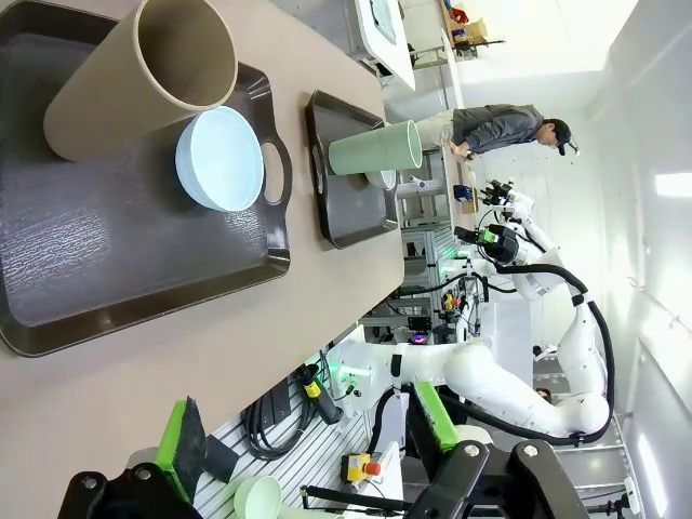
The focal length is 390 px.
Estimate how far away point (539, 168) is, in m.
4.125
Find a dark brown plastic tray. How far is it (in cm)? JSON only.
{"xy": [109, 249], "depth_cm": 31.4}
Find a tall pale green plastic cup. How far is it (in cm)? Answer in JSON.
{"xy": [393, 146], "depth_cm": 64.4}
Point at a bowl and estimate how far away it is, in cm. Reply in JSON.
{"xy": [220, 162], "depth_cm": 38.2}
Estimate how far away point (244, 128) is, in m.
0.416
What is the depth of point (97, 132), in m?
0.225
